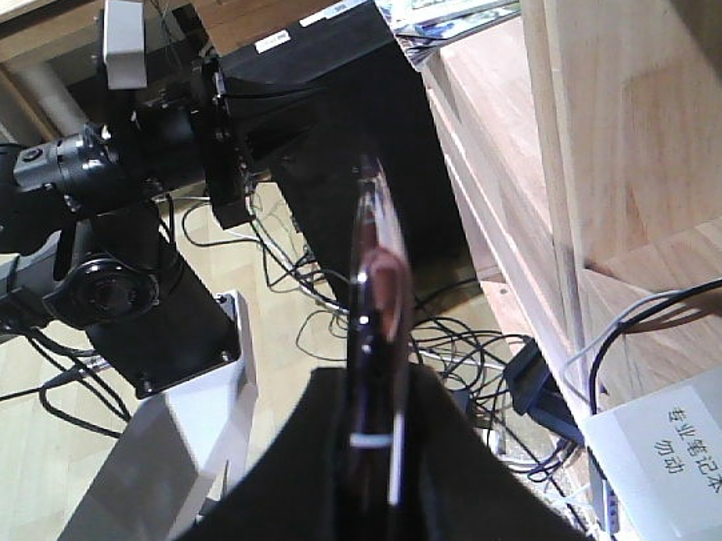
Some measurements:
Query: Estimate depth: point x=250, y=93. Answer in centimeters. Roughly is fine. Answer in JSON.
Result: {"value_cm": 43}
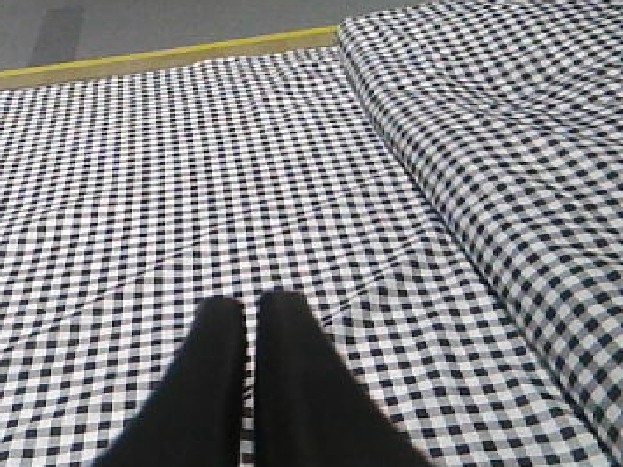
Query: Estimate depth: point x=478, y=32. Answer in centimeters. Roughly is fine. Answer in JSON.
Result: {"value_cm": 128}
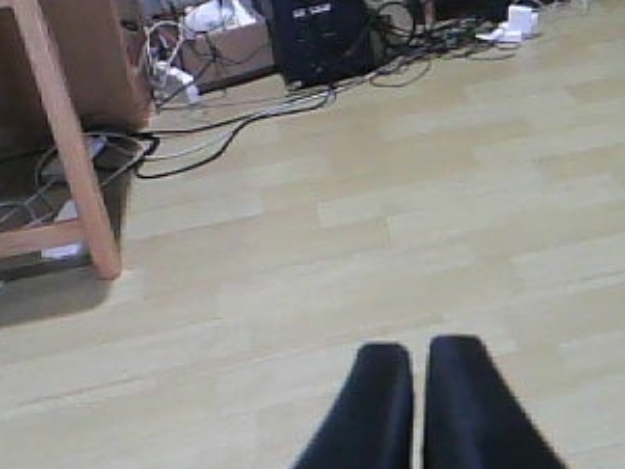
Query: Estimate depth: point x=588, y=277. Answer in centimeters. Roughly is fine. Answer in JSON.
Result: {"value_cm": 178}
